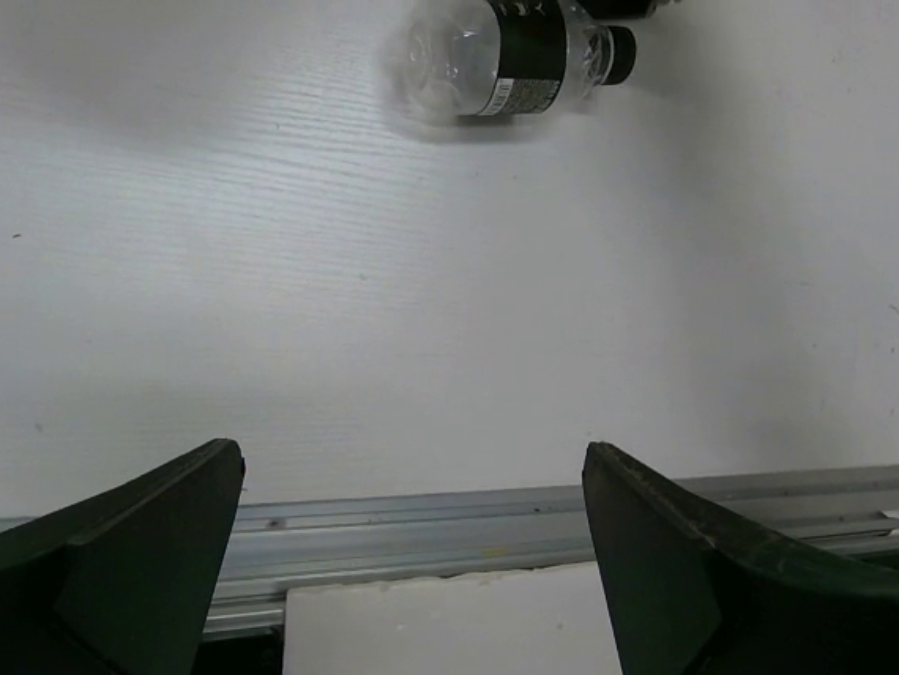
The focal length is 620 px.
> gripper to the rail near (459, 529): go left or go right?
right
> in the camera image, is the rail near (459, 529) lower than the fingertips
yes
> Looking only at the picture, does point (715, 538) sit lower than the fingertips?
yes
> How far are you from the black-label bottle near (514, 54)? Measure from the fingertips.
~25.6 cm
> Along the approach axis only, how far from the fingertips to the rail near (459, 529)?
~10.2 cm
